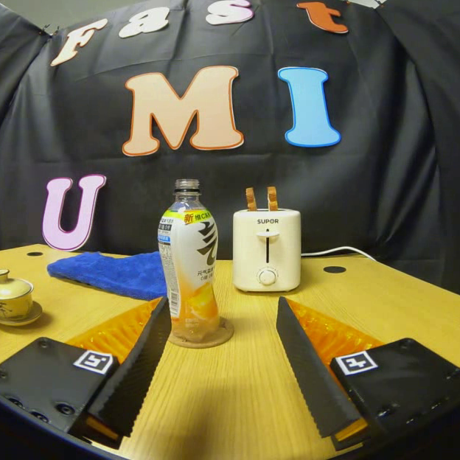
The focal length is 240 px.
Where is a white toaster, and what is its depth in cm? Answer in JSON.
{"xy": [267, 248], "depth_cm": 45.1}
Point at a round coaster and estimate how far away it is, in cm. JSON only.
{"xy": [222, 333], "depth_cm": 28.3}
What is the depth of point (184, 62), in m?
0.741
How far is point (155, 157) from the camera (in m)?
0.760
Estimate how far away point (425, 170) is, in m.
0.630
